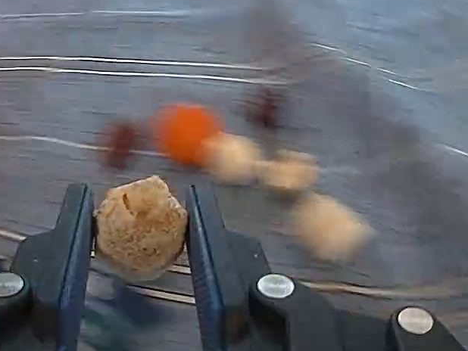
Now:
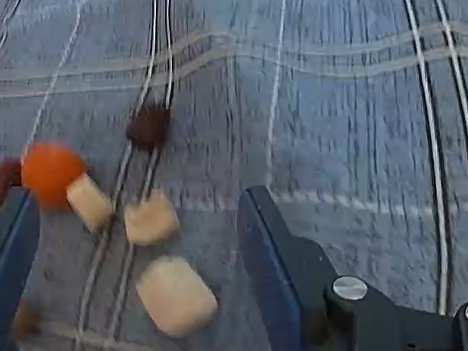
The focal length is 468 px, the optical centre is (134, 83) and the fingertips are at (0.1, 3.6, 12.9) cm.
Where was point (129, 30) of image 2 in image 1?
[226, 40]
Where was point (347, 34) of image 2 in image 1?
[416, 66]
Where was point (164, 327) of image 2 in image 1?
[315, 254]
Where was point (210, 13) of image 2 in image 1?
[313, 34]
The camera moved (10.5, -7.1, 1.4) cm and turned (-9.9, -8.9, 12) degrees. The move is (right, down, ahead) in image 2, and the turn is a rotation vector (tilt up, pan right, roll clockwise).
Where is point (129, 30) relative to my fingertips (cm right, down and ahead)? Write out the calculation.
In image 1: (226, 40)
Lens distortion: small
With the camera's turn undone = (226, 40) rotated by (9.9, 8.9, -12) degrees = (288, -75)
Shift in x = 288 - 129 = 159 px
Pixels from centre = 288 - 134 = 154 px
Depth = (focal length * move right - pixels from centre * move ahead) / shift = (468 * 10.5 - 154 * 1.4) / 159 = (4914 - 215.6) / 159 = 4698.4 / 159 = 29.5 cm
Right of the camera = (x - centre x) * depth / focal length = (129 - 134) * 29.5 / 468 = -0.3 cm
Down from the camera = (y - centre y) * depth / focal length = (30 - 83) * 29.5 / 468 = -3.3 cm
Offset = (right, down, depth) - fingertips = (-0.3, -3.3, 29.5) - (0.1, 3.6, 12.9) = (-0.4, -6.9, 16.6) cm
Between the fingers? no
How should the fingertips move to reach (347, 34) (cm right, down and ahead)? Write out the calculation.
In image 1: (416, 66)
Lens distortion: too large to triangulate
Estimated depth ≈ 21.7 cm
Right of the camera ≈ 10.7 cm
Down from the camera ≈ -2.5 cm
Offset = (right, down, depth) - fingertips = (10.7, -2.5, 21.7) - (0.1, 3.6, 12.9) = (10.6, -6.1, 8.8) cm
Between the fingers? no
